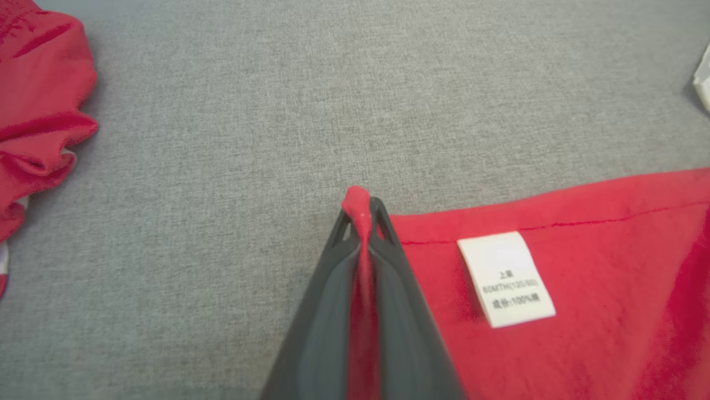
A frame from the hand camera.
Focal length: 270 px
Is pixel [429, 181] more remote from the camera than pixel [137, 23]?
nope

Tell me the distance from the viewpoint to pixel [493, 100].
136 mm

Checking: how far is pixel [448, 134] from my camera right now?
129 mm

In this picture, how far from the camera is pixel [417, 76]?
140 mm

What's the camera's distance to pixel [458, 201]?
119 mm

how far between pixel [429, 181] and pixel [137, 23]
196 mm

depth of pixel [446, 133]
129 mm

